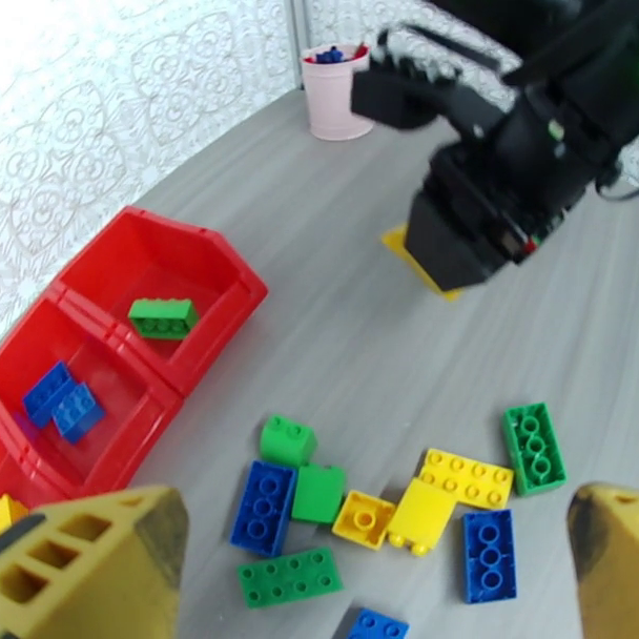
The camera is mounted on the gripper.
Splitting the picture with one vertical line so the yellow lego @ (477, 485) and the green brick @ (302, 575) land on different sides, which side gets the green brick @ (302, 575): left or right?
left
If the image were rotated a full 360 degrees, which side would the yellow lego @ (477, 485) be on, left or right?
right
